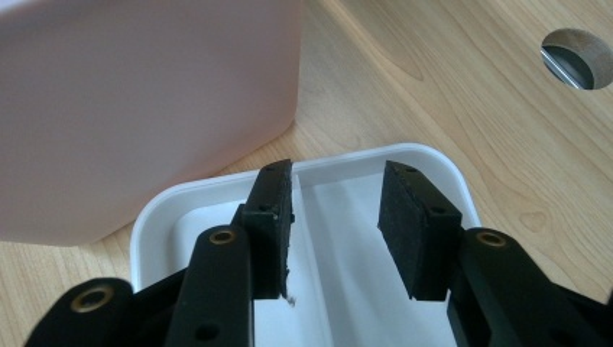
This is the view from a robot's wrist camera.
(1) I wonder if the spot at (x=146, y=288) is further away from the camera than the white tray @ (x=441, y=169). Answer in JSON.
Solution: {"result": false}
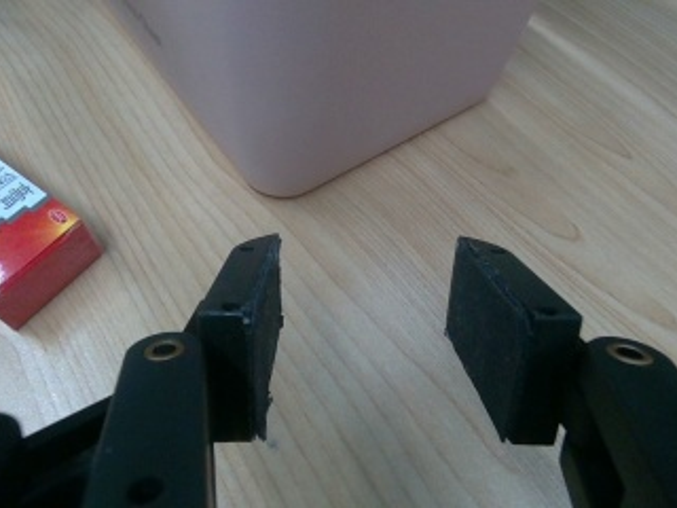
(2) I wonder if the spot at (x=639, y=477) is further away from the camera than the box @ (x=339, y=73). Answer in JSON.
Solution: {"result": false}
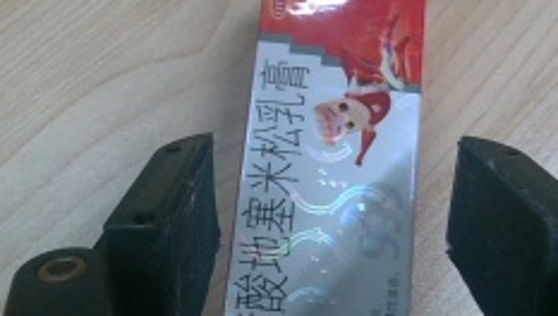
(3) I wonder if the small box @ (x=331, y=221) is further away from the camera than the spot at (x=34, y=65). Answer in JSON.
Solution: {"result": false}
